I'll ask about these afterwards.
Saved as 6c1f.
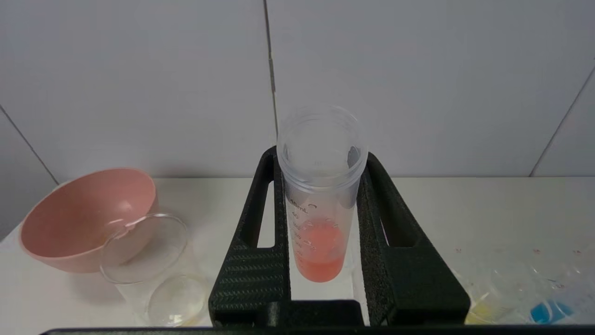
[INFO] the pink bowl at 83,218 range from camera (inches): 16
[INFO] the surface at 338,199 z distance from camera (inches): 4
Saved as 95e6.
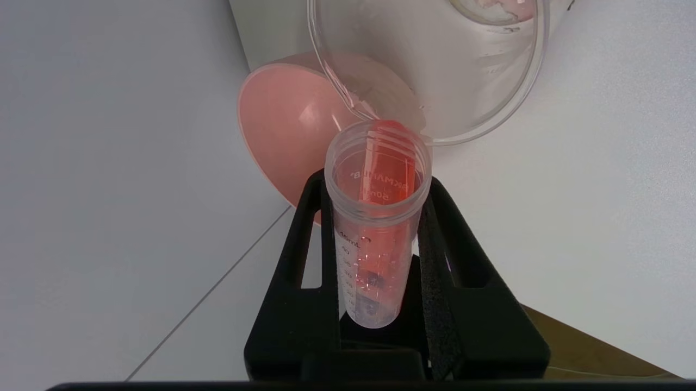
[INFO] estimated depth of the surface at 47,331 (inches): 10
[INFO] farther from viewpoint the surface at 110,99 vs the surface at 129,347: surface at 129,347
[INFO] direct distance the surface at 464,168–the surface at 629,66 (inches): 5
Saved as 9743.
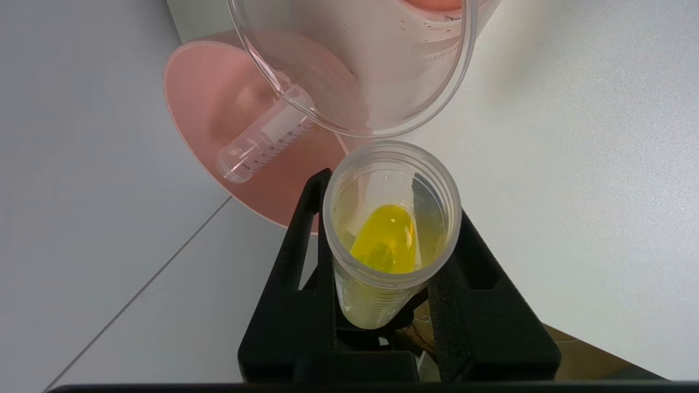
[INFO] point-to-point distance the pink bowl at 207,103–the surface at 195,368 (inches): 16
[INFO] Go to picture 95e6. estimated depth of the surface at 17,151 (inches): 8
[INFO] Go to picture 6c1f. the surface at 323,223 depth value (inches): 5
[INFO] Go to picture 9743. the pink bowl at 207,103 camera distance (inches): 10
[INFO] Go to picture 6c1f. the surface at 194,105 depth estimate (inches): 17
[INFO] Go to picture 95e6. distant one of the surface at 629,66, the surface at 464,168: surface at 464,168
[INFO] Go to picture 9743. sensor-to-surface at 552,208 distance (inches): 10
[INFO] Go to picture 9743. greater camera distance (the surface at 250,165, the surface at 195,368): surface at 195,368
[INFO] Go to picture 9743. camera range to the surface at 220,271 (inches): 19
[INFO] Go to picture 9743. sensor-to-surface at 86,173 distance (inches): 11
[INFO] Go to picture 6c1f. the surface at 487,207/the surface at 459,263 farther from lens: surface at 487,207
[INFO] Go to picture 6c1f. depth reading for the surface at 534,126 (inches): 17
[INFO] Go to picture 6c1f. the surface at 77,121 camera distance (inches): 18
